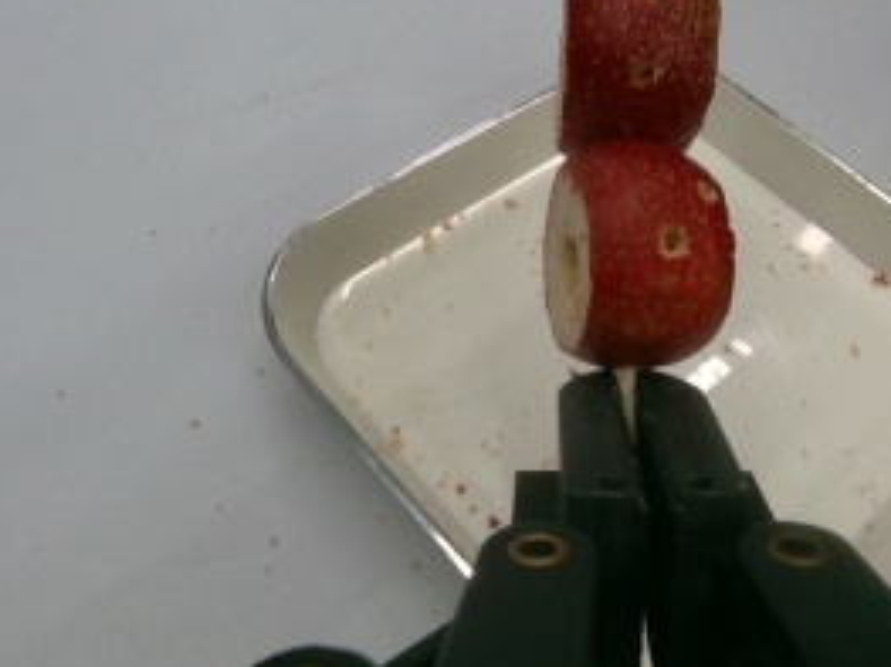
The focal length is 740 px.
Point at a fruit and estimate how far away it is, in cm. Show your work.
Location: (635, 228)
Edge pixels: (638, 143), (638, 367)
Apparent size = 367 - 143 = 224 px
Real size ≈ 2.8 cm
Depth = focal length * real size / apparent size = 740 * 2.8 / 224 = 9.2 cm
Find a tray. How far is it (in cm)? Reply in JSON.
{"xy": [875, 370], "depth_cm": 18.9}
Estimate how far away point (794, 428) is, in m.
0.178
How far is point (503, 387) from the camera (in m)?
0.176
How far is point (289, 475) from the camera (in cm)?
16.3
